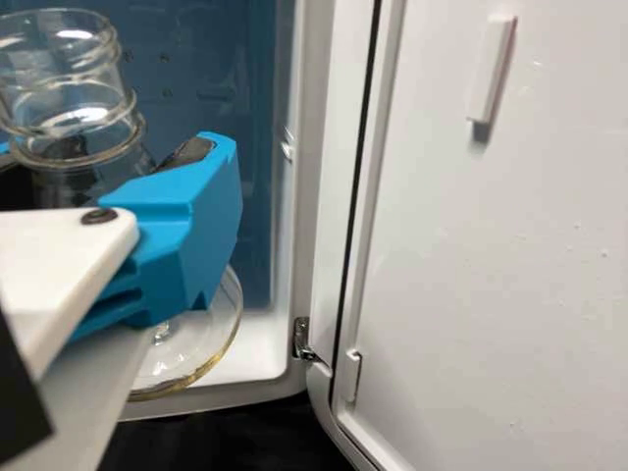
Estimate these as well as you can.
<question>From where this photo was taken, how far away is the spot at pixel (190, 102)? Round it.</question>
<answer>About 42 centimetres</answer>
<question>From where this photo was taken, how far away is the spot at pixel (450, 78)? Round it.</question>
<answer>About 17 centimetres</answer>
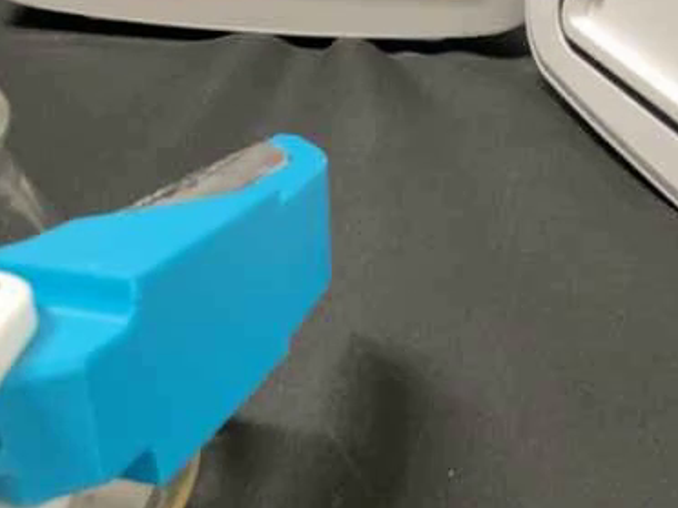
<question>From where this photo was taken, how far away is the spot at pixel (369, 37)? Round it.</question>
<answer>About 38 centimetres</answer>
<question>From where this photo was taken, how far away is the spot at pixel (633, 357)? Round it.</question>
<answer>About 24 centimetres</answer>
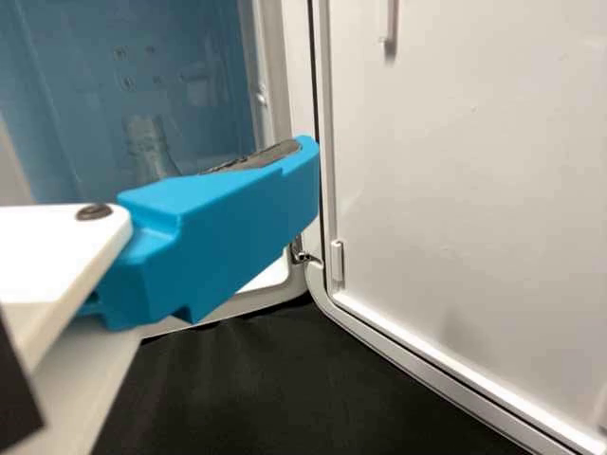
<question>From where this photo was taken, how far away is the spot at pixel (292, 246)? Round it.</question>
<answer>About 36 centimetres</answer>
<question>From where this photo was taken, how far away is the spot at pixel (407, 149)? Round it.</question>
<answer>About 24 centimetres</answer>
